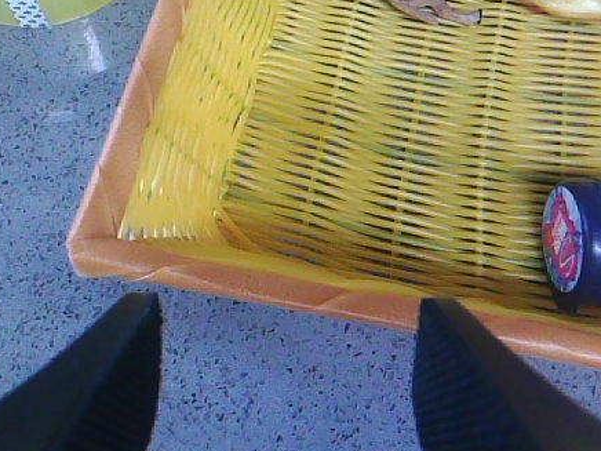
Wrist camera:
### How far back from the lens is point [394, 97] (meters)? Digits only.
0.278

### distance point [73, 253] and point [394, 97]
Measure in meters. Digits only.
0.150

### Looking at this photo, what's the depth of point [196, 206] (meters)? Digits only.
0.241

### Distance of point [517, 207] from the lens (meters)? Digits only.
0.256

